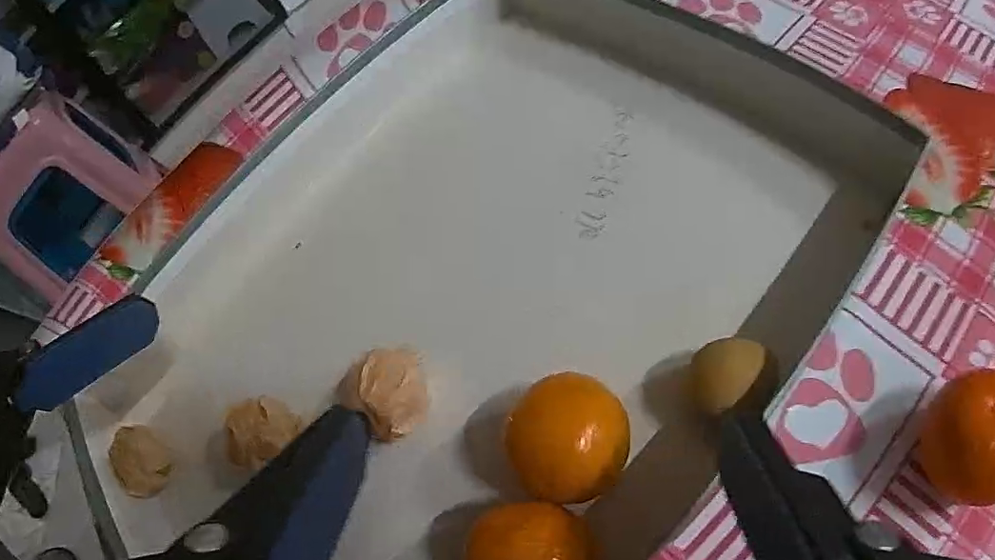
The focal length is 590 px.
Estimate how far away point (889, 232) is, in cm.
17.8
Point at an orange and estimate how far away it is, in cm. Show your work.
Pixel: (567, 431)
Opposite edges: (548, 376), (589, 499)
Apparent span = √((589 - 548)² + (499 - 376)²) = 130 px
Real span ≈ 3.5 cm
Depth = focal length · real span / apparent span = 590 · 3.5 / 130 = 15.9 cm
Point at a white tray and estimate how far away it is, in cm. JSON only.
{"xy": [429, 208], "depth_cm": 22.5}
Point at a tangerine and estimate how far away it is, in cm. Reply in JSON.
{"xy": [530, 556], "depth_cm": 12.7}
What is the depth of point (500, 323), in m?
0.19
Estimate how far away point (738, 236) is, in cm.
18.8
